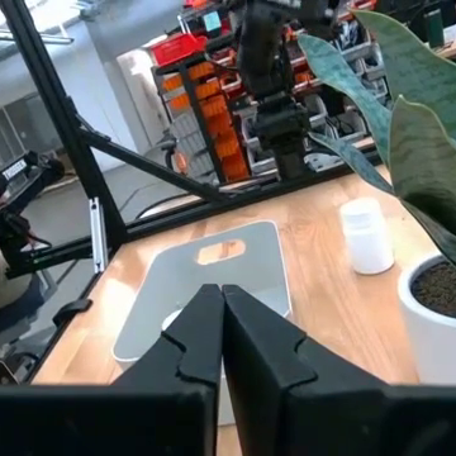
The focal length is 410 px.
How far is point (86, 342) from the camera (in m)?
0.51
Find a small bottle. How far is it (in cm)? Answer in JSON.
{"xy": [369, 246], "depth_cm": 40.7}
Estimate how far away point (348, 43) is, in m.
2.05
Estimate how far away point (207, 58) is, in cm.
262.0
